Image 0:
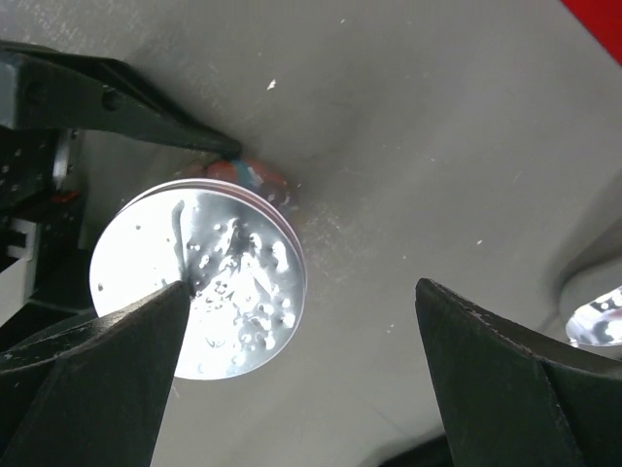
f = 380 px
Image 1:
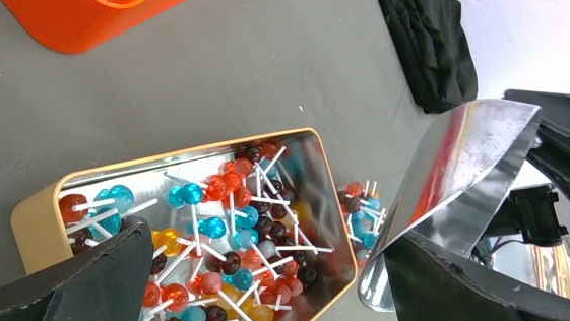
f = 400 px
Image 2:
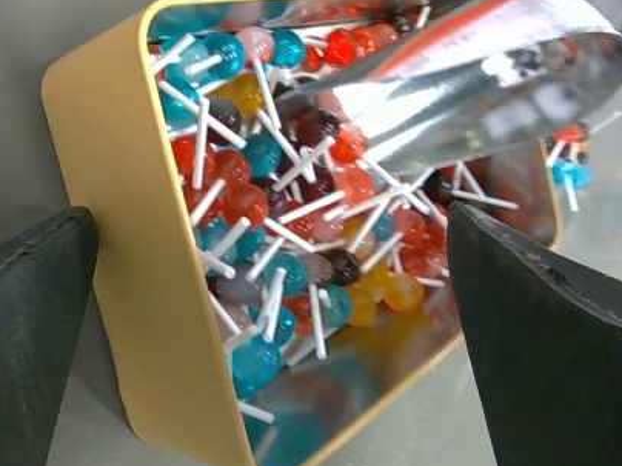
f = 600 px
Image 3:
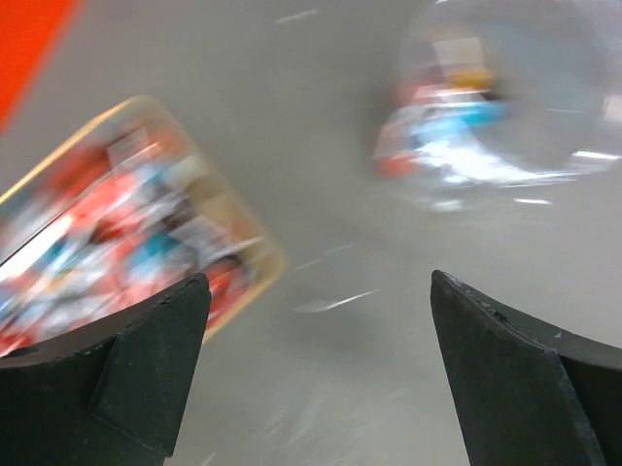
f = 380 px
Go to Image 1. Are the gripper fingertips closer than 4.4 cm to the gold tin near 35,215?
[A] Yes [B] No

B

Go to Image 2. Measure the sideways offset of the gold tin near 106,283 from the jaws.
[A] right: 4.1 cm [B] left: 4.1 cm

B

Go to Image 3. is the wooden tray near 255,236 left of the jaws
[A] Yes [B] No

A

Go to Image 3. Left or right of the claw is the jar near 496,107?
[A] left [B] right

B

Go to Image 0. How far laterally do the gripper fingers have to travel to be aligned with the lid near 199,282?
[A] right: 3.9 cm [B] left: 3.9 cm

B

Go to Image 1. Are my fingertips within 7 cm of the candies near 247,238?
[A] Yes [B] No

B

